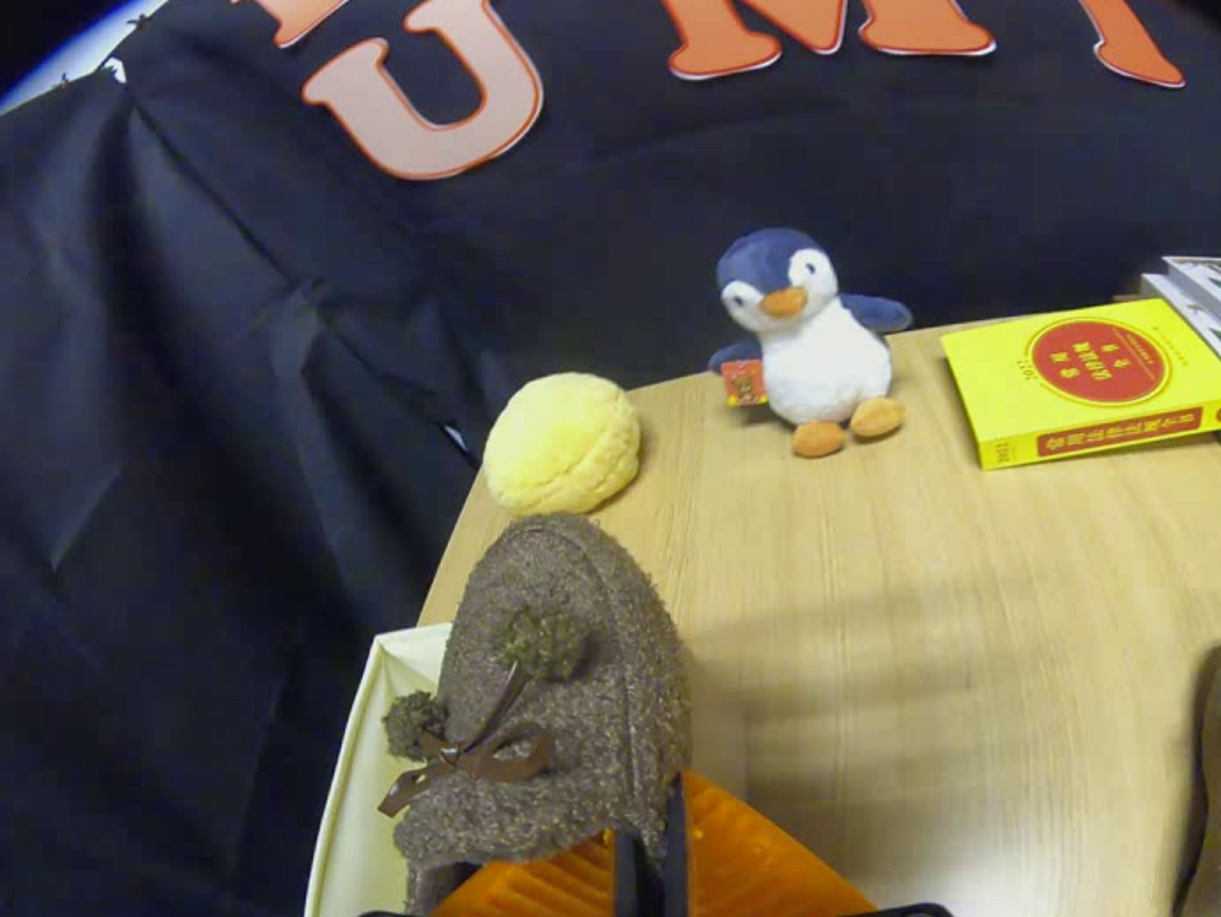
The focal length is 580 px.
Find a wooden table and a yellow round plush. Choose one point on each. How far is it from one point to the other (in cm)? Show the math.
Wooden table: pixel (974, 641), depth ≈ 34.9 cm
Yellow round plush: pixel (563, 443), depth ≈ 51.6 cm
Offset across the image ≈ 35.0 cm
Depth offset = 51.6 − 34.9 = 16.7 cm
Distance = √(offset across the image² + depth offset²) = √(35.0² + 16.7²) = 38.8 cm
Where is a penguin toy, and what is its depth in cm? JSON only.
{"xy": [811, 344], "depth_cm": 45.7}
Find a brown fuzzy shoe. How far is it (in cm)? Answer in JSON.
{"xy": [567, 694], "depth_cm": 13.5}
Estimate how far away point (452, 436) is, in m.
1.020
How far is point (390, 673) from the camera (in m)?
0.336
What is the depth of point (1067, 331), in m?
0.418
